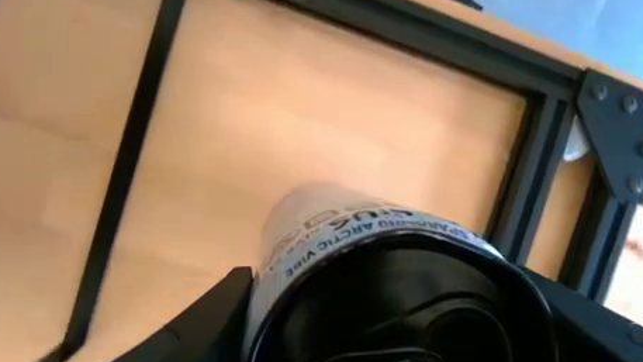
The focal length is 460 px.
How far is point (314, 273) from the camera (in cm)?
7.5
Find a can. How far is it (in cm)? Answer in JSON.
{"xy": [400, 351], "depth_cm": 7.6}
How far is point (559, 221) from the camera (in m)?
0.27
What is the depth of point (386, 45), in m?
0.25
